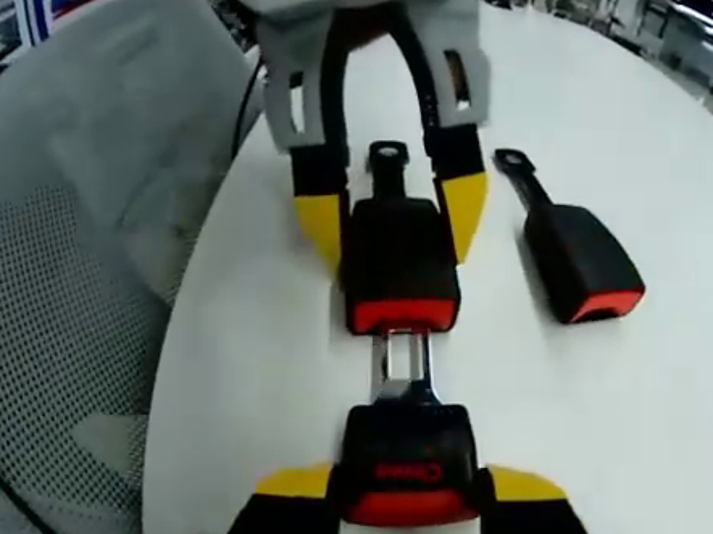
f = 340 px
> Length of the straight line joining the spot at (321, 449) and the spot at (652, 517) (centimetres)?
Approx. 17.2 centimeters.
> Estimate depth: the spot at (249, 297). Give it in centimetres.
Approx. 17.3 centimeters.
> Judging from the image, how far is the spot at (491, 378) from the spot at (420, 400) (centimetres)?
Approx. 3.6 centimeters.
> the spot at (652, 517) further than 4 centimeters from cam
Yes.
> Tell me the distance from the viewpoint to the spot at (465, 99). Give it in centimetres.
Approx. 13.3 centimeters.
